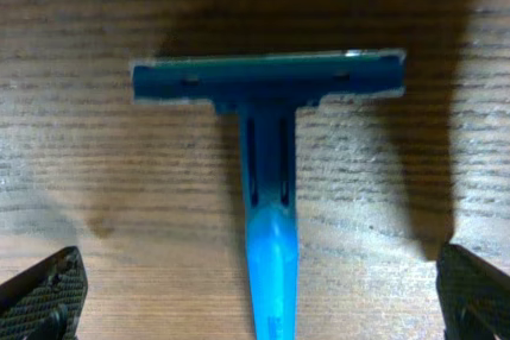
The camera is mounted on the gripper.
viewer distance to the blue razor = 0.061 metres
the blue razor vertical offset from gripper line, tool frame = 0.051 metres up
